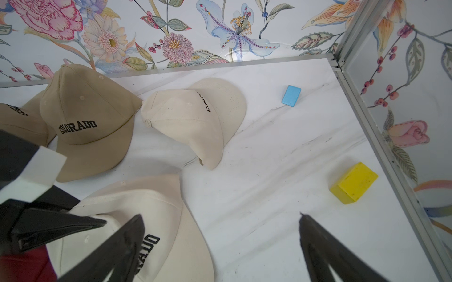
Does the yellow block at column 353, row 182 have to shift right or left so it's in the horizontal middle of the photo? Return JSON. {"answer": "left"}
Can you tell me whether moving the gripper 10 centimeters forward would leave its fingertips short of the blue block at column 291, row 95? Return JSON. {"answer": true}
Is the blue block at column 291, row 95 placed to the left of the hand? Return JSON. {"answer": false}
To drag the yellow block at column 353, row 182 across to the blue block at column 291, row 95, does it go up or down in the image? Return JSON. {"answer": "up"}
